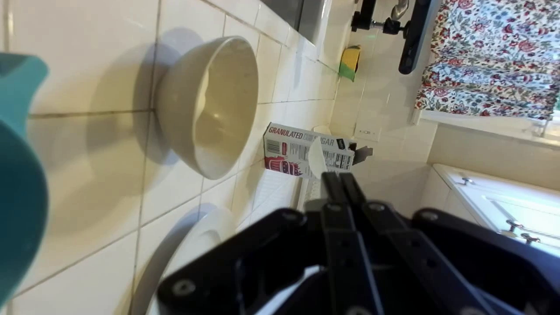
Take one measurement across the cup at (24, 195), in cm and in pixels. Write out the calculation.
Physical size ~ 8.6 cm
Edge pixels: (24, 54), (24, 276)
Size in pixels = 276 - 54 = 222 px
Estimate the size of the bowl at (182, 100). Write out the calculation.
Physical size ~ 10.4 cm
Edge pixels: (187, 164), (227, 36)
Size in pixels = sqrt((227 - 187)**2 + (164 - 36)**2) = 134 px
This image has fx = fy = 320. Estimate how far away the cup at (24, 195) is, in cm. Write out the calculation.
Distance = focal length * physical size / size in pixels = 320 * 8.6 / 222 = 12.4 cm
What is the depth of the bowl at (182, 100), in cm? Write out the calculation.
Distance = focal length * physical size / size in pixels = 320 * 10.4 / 134 = 24.8 cm
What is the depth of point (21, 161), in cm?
11.7
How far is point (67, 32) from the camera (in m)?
0.185
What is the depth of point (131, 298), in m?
0.314
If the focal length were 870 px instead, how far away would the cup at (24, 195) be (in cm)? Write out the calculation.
Distance = focal length * physical size / size in pixels = 870 * 8.6 / 222 = 33.7 cm
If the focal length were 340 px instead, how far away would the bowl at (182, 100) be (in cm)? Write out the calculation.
Distance = focal length * physical size / size in pixels = 340 * 10.4 / 134 = 26.4 cm
